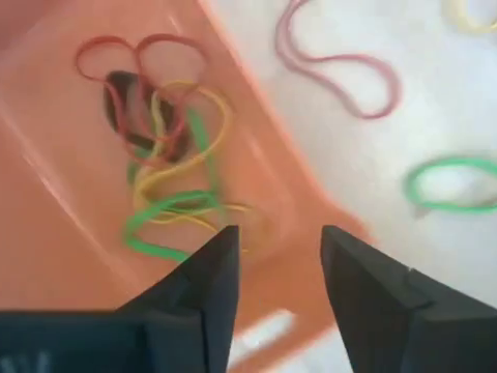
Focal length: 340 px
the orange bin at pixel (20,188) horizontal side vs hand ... left
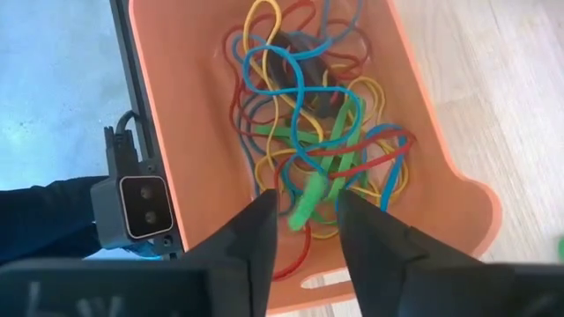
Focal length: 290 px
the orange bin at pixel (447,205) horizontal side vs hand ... right
